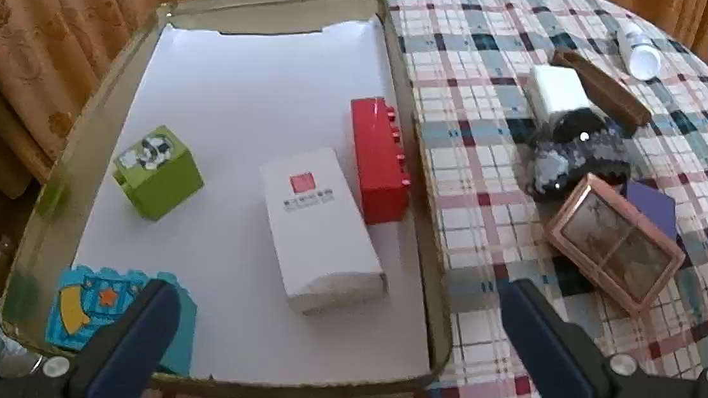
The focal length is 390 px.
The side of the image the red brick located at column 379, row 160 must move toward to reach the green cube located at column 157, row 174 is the left.
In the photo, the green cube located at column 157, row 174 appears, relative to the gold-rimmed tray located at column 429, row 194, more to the left.
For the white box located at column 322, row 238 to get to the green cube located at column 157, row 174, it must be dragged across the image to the left.
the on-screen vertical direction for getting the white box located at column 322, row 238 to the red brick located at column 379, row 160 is up
